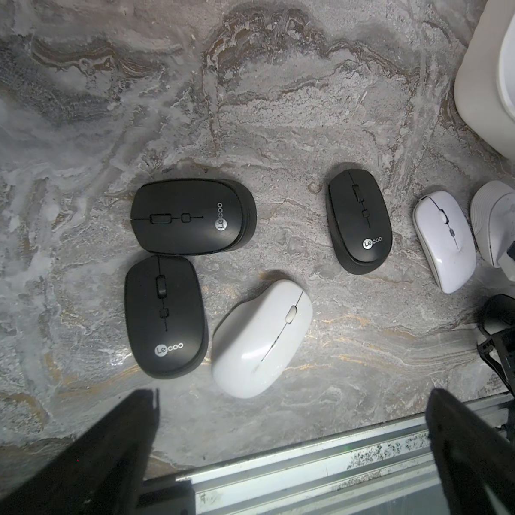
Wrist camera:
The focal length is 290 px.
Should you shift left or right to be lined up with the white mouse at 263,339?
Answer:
left
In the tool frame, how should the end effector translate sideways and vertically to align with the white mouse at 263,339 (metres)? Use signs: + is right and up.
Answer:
[-0.026, -0.091]
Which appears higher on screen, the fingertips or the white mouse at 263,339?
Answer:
the white mouse at 263,339
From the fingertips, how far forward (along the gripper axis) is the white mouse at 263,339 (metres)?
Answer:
0.125
